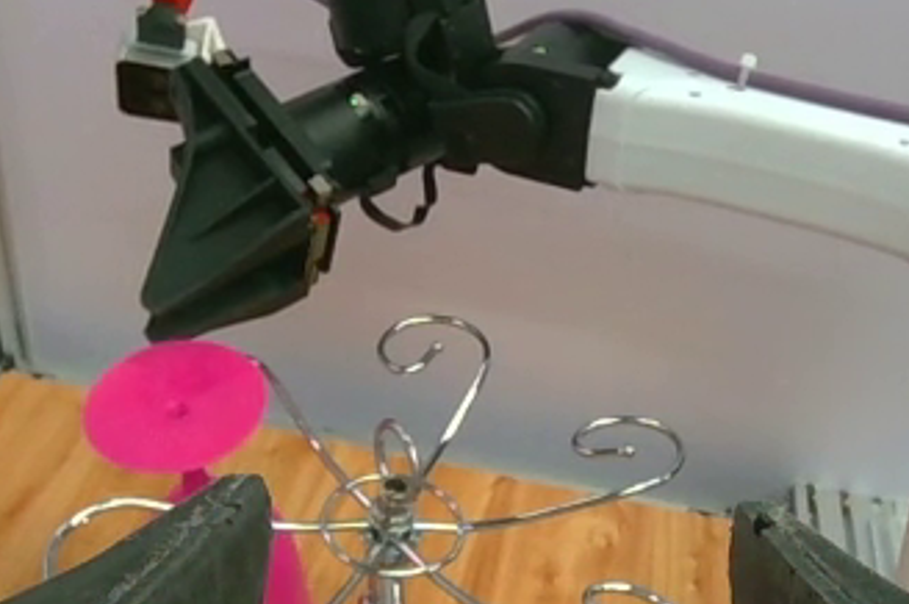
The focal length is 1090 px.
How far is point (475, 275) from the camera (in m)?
0.888
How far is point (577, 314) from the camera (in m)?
0.894
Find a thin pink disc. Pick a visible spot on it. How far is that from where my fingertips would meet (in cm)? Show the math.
Where the fingertips would meet: pixel (491, 507), depth ≈ 14.9 cm
Thin pink disc: pixel (181, 403), depth ≈ 45.0 cm
Ahead = object depth − fingertip depth = 45.0 − 14.9 = 30.1 cm
Right of the fingertips ≈ -13.0 cm
Down from the fingertips ≈ -0.6 cm
Distance = √(ahead² + right² + down²) = √(30.1² + (-13.0)² + (-0.6)²) = 32.8 cm
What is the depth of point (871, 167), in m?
0.461
